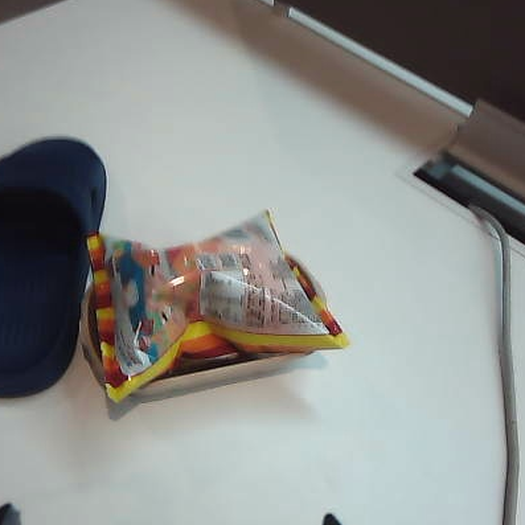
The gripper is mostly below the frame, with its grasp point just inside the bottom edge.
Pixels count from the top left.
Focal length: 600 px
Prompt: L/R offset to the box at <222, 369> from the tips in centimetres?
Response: 0.3 to the right

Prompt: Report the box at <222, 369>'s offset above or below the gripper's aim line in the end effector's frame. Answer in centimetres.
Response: 19.6 down

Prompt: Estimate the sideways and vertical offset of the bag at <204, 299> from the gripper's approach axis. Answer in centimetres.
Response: 1.0 to the left; 14.1 down

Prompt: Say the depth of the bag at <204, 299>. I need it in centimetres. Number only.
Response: 41.5

